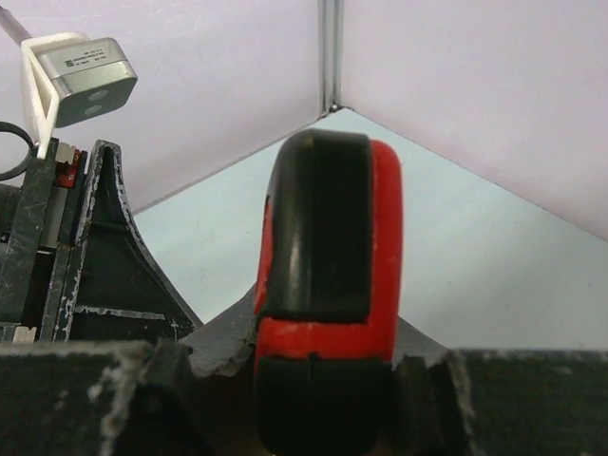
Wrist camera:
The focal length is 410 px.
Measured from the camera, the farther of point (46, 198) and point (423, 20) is point (423, 20).
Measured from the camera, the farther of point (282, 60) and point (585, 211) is point (282, 60).
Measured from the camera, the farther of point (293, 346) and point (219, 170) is point (219, 170).
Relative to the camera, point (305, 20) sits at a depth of 27.6 in.
